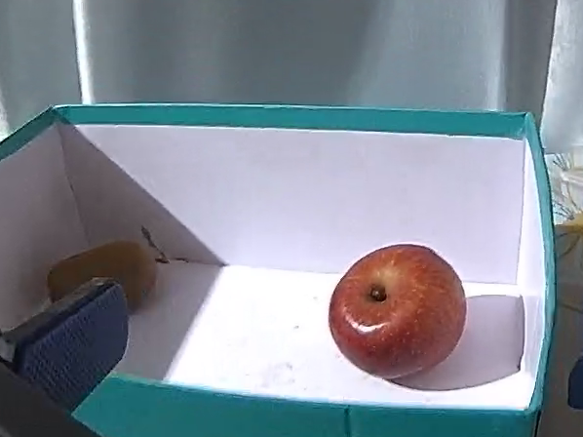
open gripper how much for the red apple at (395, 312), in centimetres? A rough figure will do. I'd estimate 6cm.
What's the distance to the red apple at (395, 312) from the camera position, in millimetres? The depth is 323mm.
